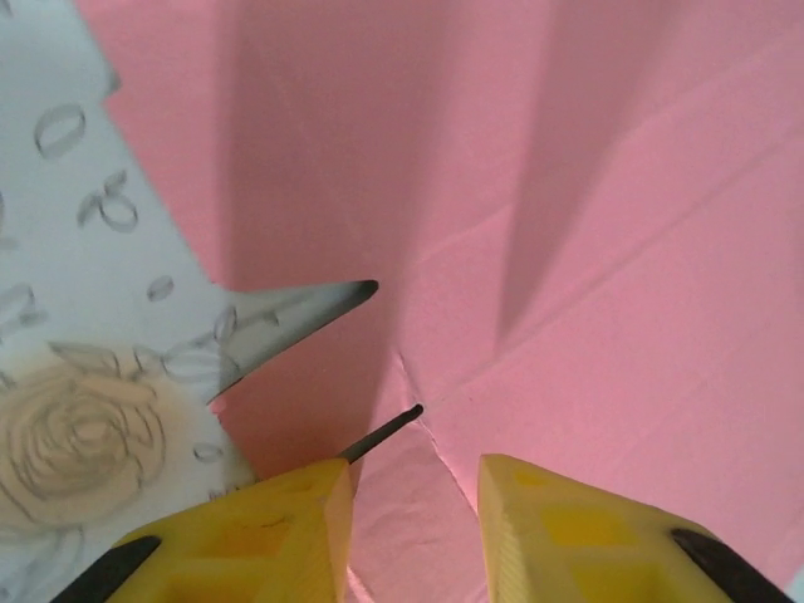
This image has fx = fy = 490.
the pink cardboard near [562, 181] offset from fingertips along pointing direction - 0.050 m
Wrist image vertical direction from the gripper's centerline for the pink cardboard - Up
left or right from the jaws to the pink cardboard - Right
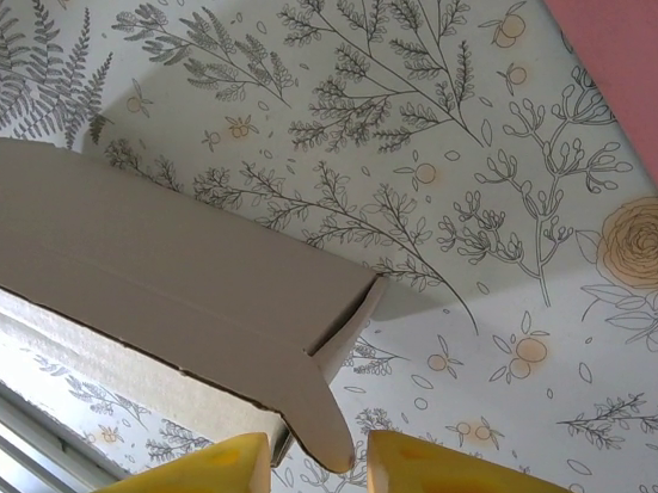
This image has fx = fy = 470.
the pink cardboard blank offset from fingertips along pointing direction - 0.126 m
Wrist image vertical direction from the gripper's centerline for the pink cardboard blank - Up
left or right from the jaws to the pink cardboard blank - Right
